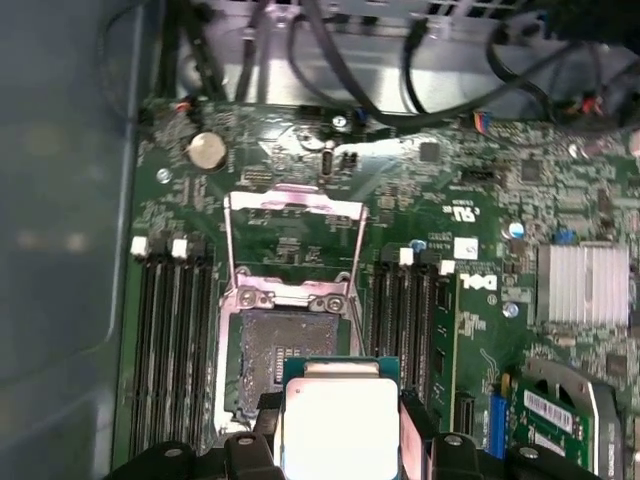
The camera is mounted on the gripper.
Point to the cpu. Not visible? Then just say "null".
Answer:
(340, 421)
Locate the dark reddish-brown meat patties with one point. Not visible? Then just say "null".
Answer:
null
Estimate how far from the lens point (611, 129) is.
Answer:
around 22cm
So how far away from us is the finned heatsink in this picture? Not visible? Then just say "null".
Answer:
around 21cm
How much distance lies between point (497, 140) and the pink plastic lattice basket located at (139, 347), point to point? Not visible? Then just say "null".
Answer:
null
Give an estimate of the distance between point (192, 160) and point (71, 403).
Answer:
around 13cm
